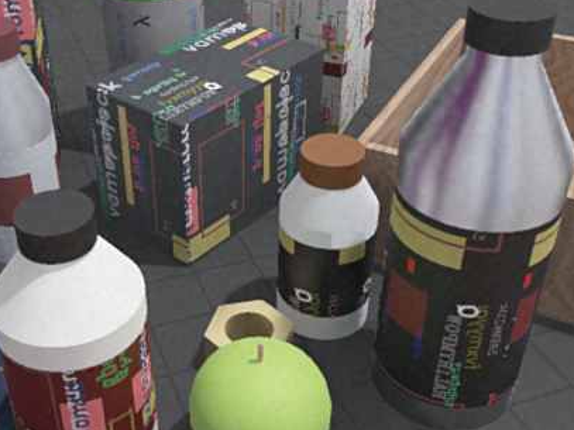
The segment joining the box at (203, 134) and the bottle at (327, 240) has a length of 9 cm.
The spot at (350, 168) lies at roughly 38 cm from the camera.
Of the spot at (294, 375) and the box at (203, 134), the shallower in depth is the spot at (294, 375).
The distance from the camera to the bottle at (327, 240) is 39 cm.
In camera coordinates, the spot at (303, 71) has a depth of 49 cm.
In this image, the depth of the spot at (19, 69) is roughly 39 cm.
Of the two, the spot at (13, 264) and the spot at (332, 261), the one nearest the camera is the spot at (13, 264).
